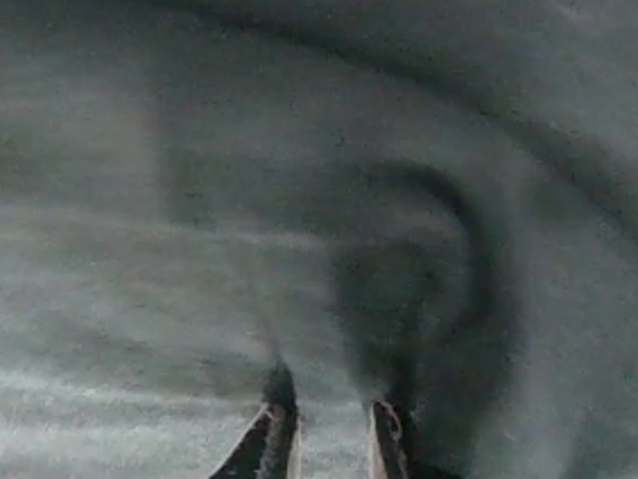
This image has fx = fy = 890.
Query: Out of the spot at pixel (23, 477) and the spot at pixel (451, 111), which one is the farther away?
Result: The more distant is the spot at pixel (23, 477).
Query: dist the spot at pixel (150, 114) to the spot at pixel (451, 111)?
Result: 0.04 metres
Query: what is distance of the spot at pixel (385, 335) to the camera
Result: About 0.13 metres from the camera.
Query: How far is the spot at pixel (451, 10) from where the picture was taken?
Result: 0.10 metres.
Query: Next, the distance between the spot at pixel (451, 10) and the spot at pixel (383, 166).
Result: Estimated: 0.02 metres.
